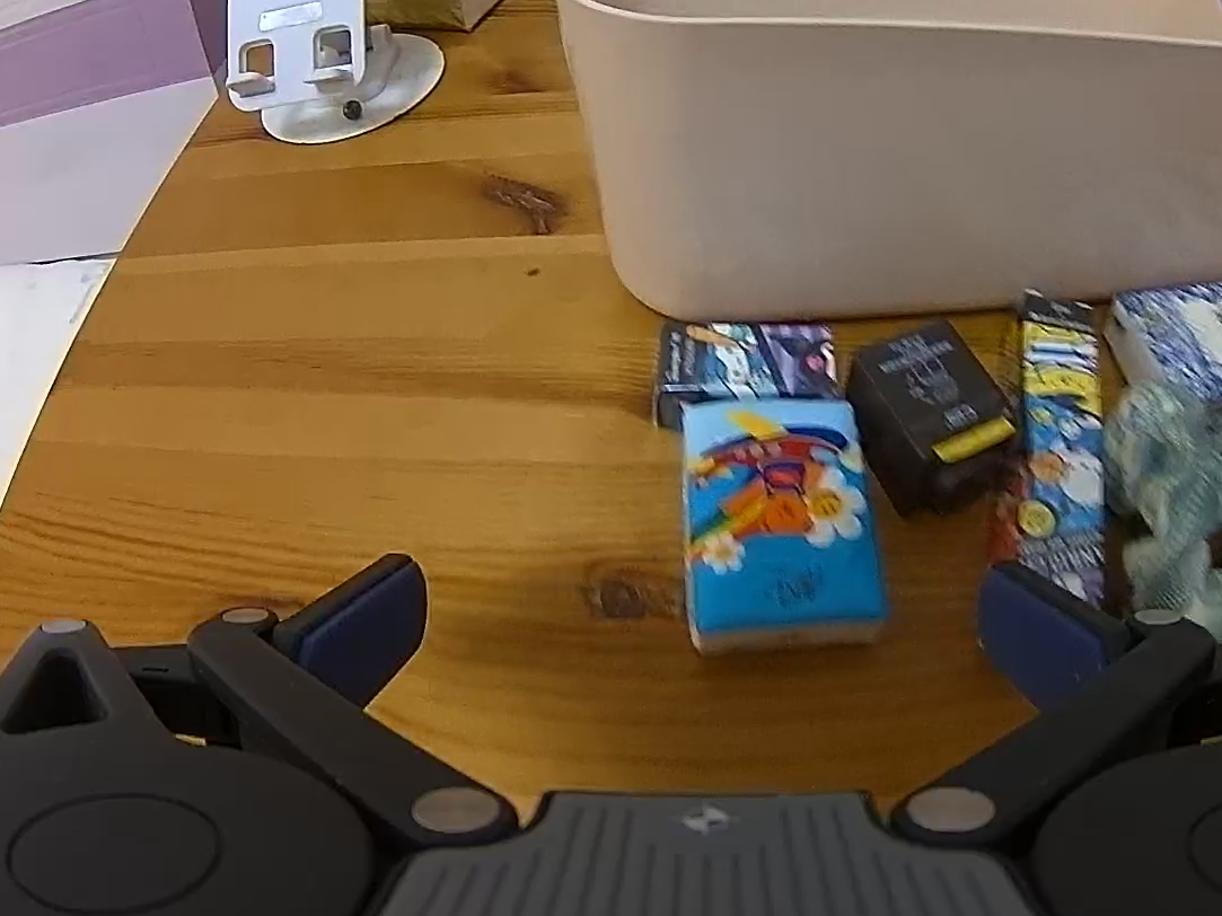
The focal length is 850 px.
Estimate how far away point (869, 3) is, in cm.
36.9
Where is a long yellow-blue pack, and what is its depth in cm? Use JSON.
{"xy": [1056, 464], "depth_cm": 21.2}
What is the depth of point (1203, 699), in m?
0.08
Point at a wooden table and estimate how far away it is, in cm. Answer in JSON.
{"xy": [345, 351], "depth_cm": 27.0}
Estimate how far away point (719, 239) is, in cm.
23.0
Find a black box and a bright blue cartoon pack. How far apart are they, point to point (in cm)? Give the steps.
Black box: at (932, 419), depth ≈ 21.2 cm
Bright blue cartoon pack: at (780, 520), depth ≈ 20.5 cm
Difference in the image plane ≈ 4.7 cm
Depth difference = 21.2 − 20.5 = 0.7 cm
Straight-line distance = √(difference in the image plane² + depth difference²) = √(4.7² + 0.7²) = 4.8 cm
